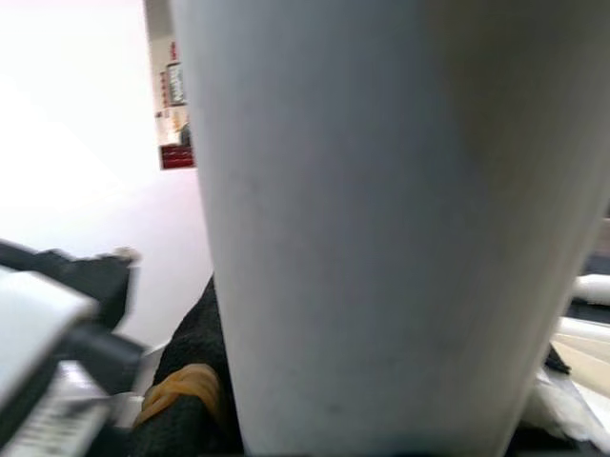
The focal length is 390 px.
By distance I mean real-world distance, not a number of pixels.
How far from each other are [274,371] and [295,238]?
2.5 centimetres

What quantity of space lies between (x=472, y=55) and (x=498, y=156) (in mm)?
13

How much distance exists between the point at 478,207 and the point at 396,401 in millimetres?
34

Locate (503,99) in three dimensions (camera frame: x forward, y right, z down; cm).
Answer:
(4.8, 2.5, -1.5)

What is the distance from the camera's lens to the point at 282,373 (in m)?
0.063

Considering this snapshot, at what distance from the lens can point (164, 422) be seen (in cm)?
6.2

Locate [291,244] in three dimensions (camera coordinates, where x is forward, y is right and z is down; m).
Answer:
(0.054, -0.002, 0.003)

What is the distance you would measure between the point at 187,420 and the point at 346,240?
4.1 centimetres

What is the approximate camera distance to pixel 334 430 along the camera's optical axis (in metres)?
0.065

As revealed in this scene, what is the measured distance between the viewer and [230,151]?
0.178 feet

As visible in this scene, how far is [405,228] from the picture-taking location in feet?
0.166

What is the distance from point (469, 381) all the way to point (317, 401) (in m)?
0.024

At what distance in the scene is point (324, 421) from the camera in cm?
6.4

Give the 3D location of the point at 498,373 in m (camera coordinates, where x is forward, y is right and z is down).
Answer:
(0.061, 0.031, 0.024)

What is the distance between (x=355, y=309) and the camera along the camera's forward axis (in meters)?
0.055

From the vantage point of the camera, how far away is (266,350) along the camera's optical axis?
63mm

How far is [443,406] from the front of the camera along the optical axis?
6.2 centimetres
